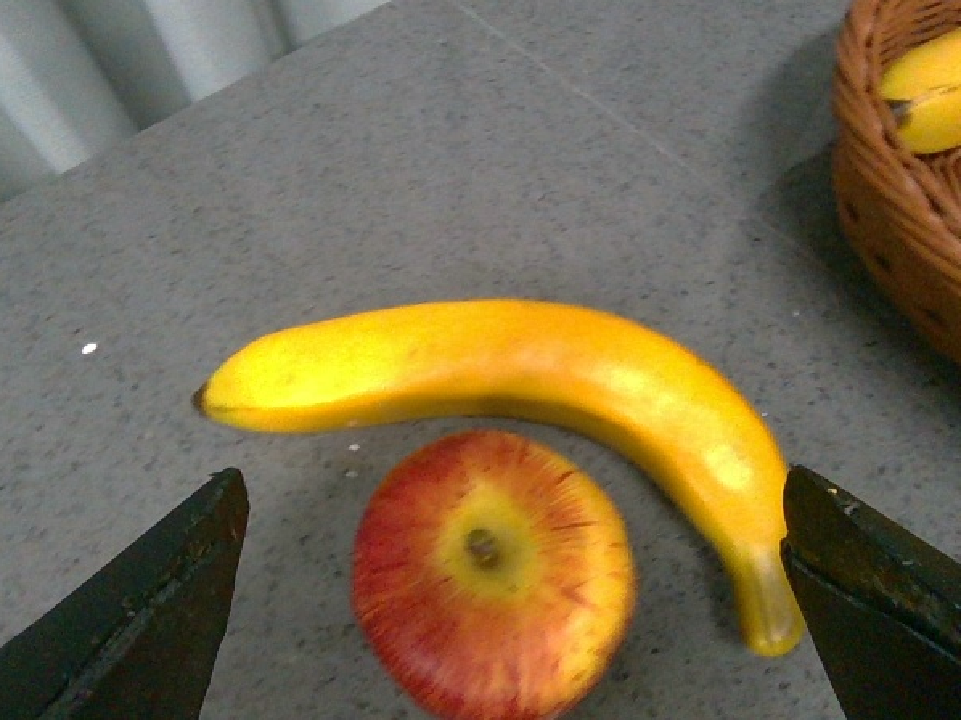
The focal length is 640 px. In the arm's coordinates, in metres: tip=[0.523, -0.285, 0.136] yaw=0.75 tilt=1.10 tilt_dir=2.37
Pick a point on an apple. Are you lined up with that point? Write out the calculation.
Apple: at (490, 574)
Going straight down, the gripper lands at: (501, 553)
Gap right in the picture ≈ -0.003 m
Gap up in the picture ≈ -0.004 m
Picture right, in the arm's axes = (cos(yaw), sin(yaw)) = (cos(0.75), sin(0.75)) = (0.732, 0.682)
Picture up, in the arm's axes = (-sin(yaw), cos(yaw)) = (-0.682, 0.732)
Move = gap right * picture right + gap up * picture up = -0.003 * (0.732, 0.682) + (-0.004) * (-0.682, 0.732) = (0.001, -0.005) m
Target = tip + move = (0.523, -0.285) + (0.001, -0.005) = (0.524, -0.290) m
Length of the move = sqrt(0.001^2 + (-0.005)^2) = 0.005 m
Lined up (within 0.02 m)? 0.005 < 0.02, so yes
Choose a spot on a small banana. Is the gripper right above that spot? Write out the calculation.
Small banana: at (527, 372)
Going straight down, the gripper lands at: (501, 553)
Gap right in the picture ≈ 0.010 m
Gap up in the picture ≈ 0.059 m
Picture right, in the arm's axes = (cos(yaw), sin(yaw)) = (cos(0.75), sin(0.75)) = (0.732, 0.682)
Picture up, in the arm's axes = (-sin(yaw), cos(yaw)) = (-0.682, 0.732)
Move = gap right * picture right + gap up * picture up = 0.010 * (0.732, 0.682) + 0.059 * (-0.682, 0.732) = (-0.033, 0.050) m
Target = tip + move = (0.523, -0.285) + (-0.033, 0.050) = (0.490, -0.235) m
Length of the move = sqrt((-0.033)^2 + 0.050^2) = 0.060 m
Lined up (within 0.02 m)? 0.060 >= 0.02, so no
